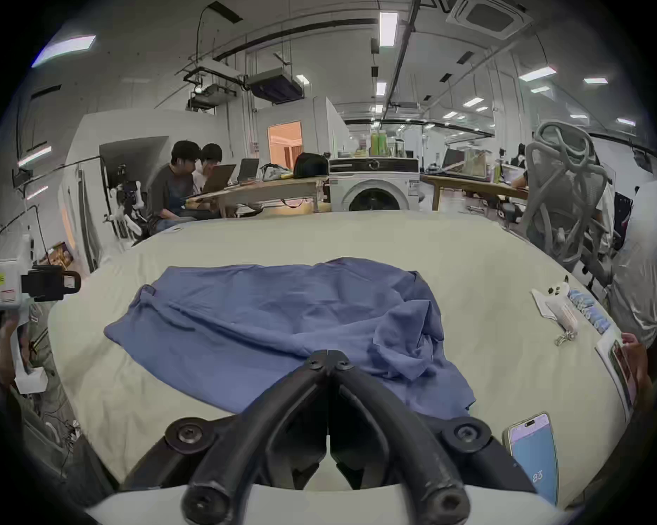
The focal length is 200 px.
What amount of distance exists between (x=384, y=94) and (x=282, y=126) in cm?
364.2

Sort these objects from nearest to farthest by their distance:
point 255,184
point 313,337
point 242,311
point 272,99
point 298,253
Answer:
point 313,337 < point 242,311 < point 298,253 < point 255,184 < point 272,99

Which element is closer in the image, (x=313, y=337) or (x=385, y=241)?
(x=313, y=337)

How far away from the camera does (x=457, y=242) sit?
0.54 metres

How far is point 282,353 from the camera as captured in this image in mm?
232

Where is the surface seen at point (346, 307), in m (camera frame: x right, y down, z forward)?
(0.027, 0.066, 0.290)

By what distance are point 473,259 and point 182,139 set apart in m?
5.95

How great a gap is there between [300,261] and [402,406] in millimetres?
437

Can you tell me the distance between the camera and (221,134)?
4689mm

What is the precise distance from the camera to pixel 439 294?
0.33 metres

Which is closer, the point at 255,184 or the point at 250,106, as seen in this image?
the point at 255,184

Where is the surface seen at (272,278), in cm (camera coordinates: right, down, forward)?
(-10.6, 3.1, 36.9)

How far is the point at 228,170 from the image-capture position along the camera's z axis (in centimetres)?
123.5

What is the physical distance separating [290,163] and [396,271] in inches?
252.91

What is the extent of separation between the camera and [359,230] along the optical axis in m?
0.69

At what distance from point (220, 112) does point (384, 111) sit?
235.77 inches

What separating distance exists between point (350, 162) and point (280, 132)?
5612 mm

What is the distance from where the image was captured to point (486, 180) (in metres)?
1.00

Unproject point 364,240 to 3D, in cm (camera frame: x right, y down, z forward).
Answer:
(10.7, -6.6, 59.3)

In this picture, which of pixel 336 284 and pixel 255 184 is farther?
pixel 255 184

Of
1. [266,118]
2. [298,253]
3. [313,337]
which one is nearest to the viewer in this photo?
[313,337]

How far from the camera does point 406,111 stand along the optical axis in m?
6.11

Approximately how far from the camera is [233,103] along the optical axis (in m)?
4.30
